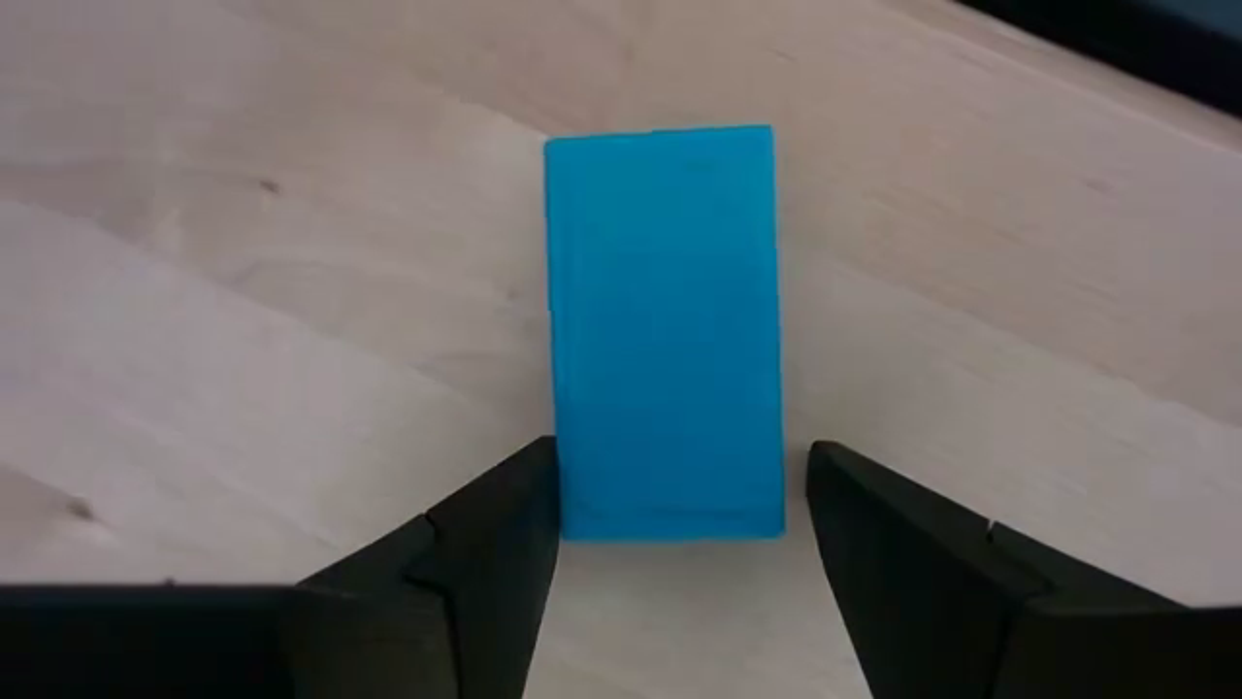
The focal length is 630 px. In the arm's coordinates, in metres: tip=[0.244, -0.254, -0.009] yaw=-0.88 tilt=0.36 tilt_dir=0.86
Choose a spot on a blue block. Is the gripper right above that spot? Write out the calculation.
Blue block: at (664, 329)
Going straight down, the gripper lands at: (684, 465)
Error right in the image ≈ -0.003 m
Error up in the image ≈ 0.023 m
Image right, in the arm's axes = (cos(yaw), sin(yaw)) = (cos(-0.88), sin(-0.88)) = (0.637, -0.771)
Image up, in the arm's axes = (-sin(yaw), cos(yaw)) = (0.771, 0.637)
Move = error right · image right + error up · image up = -0.003 · (0.637, -0.771) + 0.023 · (0.771, 0.637) = (0.016, 0.017) m
Goal = tip + move = (0.244, -0.254) + (0.016, 0.017) = (0.260, -0.237) m
Length of the move = √(0.016² + 0.017²) = 0.023 m
Lined up (within 0.02 m)? 0.023 ≥ 0.02, so no
